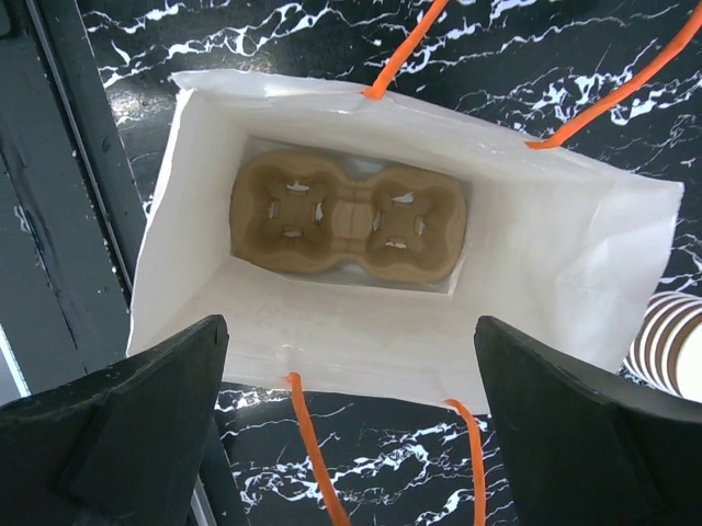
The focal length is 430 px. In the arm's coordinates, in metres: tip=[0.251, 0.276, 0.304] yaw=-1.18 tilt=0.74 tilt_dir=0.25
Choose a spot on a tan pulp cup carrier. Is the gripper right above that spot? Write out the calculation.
Tan pulp cup carrier: at (301, 218)
Spot straight below the gripper: (318, 250)
Error right in the picture ≈ -0.015 m
Error up in the picture ≈ 0.029 m
Picture right, in the arm's axes = (cos(yaw), sin(yaw)) = (cos(-1.18), sin(-1.18)) = (0.381, -0.925)
Picture up, in the arm's axes = (-sin(yaw), cos(yaw)) = (0.925, 0.381)
Move = error right × picture right + error up × picture up = -0.015 × (0.381, -0.925) + 0.029 × (0.925, 0.381) = (0.021, 0.025) m
Target = tip + move = (0.251, 0.276) + (0.021, 0.025) = (0.272, 0.301) m
Distance to move = √(0.021² + 0.025²) = 0.033 m
Lined up (within 0.02 m)? 0.033 ≥ 0.02, so no
